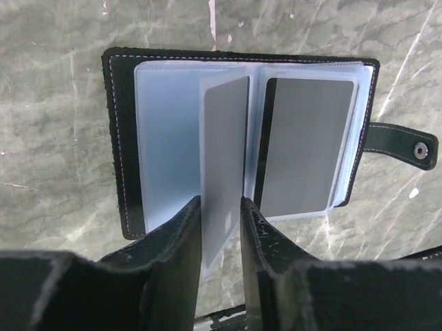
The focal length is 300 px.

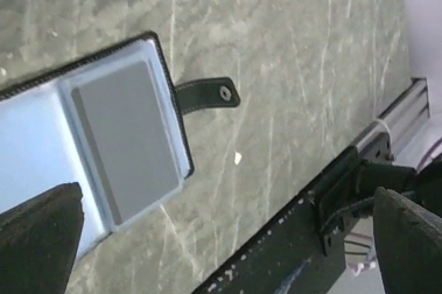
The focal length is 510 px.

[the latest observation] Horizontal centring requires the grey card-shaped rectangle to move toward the right.
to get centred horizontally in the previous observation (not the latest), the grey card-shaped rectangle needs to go left.
